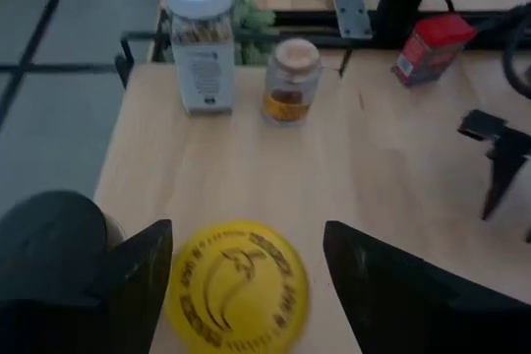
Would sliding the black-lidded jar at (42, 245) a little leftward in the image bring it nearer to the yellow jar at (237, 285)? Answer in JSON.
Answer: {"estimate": "no"}
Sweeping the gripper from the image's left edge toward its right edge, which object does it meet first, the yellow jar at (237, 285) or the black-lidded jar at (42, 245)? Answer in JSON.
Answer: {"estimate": "the black-lidded jar"}
